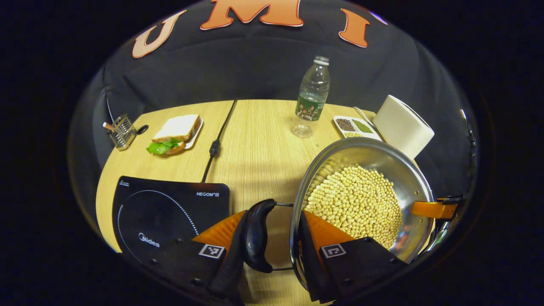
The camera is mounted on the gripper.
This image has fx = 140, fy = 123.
How far does pixel column 280, row 184 lie from the point of view of this shot?
(A) 0.35 metres (B) 0.17 metres (C) 0.08 metres

(B)

Say whether pixel column 318, row 188 sits closer to the lens than pixel column 283, row 127 does.
(A) No (B) Yes

(B)

Please report the distance between the lens and pixel column 275, row 189.
(A) 0.29 metres (B) 0.16 metres

(B)

What distance separates pixel column 244, row 195 from pixel column 164, row 163?
(A) 0.08 metres (B) 0.14 metres (C) 0.26 metres (D) 0.04 metres

(B)

please estimate depth for pixel column 164, row 163
(A) 0.16 metres (B) 0.09 metres (C) 0.29 metres

(A)

depth from camera for pixel column 244, row 195
(A) 0.23 metres (B) 0.15 metres

(B)

How far is pixel column 275, row 189 from pixel column 280, row 184? Round it.

0.01 metres.

